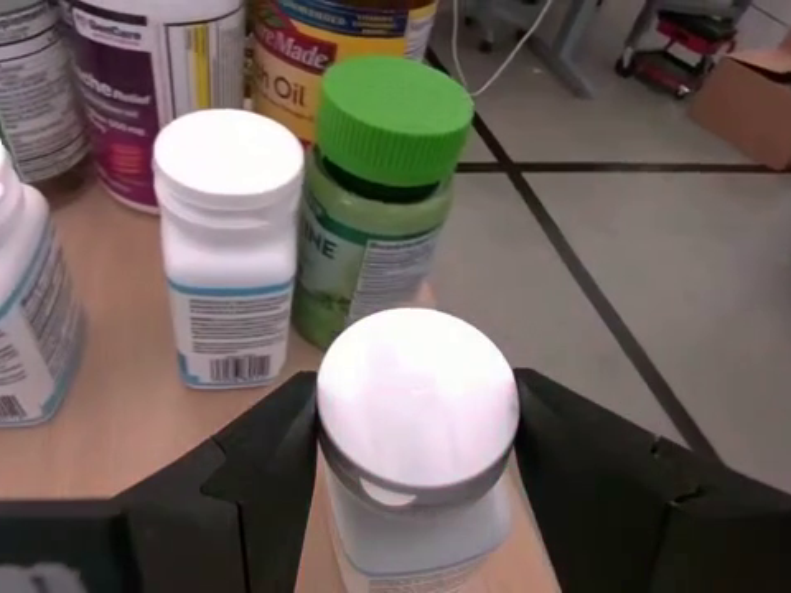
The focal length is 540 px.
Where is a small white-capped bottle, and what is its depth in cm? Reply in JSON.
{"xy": [228, 154], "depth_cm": 13.9}
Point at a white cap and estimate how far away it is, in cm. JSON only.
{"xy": [417, 392], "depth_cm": 9.6}
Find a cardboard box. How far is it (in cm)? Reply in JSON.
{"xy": [783, 98], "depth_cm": 243.3}
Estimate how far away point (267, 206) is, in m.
0.134
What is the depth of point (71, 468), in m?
0.160
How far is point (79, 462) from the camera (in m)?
0.162
